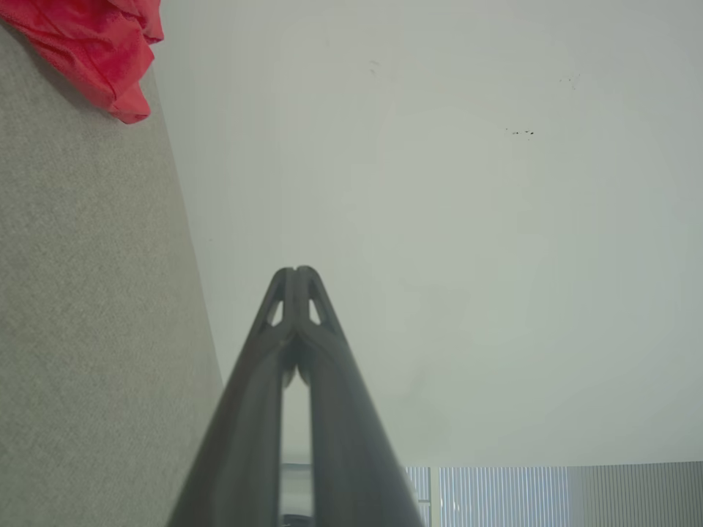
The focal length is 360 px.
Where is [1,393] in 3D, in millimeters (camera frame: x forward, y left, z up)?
(136, 152, -58)

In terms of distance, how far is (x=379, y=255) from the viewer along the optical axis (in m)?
0.662

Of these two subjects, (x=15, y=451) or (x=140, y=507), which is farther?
(x=140, y=507)

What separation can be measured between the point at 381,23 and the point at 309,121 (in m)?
0.159

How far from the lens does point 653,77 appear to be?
0.513 m

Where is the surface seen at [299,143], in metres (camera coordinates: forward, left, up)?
(0.539, 0.079, 0.185)

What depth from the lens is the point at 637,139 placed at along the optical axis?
1.830 feet

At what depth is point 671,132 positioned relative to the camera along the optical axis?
0.554 meters

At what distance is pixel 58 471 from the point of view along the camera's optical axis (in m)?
0.171

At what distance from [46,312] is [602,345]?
90.4 centimetres

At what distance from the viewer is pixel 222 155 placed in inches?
21.23

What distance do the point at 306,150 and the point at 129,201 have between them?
0.349m

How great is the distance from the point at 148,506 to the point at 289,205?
0.442 meters

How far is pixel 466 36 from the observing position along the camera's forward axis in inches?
18.91

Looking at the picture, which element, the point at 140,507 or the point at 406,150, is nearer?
the point at 140,507

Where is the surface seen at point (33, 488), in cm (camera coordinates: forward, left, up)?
(15.4, 15.5, -11.2)

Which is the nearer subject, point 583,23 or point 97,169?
point 97,169

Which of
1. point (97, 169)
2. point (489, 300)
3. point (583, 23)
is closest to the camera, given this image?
point (97, 169)

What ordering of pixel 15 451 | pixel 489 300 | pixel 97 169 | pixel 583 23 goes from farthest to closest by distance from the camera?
pixel 489 300
pixel 583 23
pixel 97 169
pixel 15 451

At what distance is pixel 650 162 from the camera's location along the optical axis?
0.577 meters

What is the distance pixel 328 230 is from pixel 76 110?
1.524ft

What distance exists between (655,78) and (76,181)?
0.699m

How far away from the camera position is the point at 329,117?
52.1cm
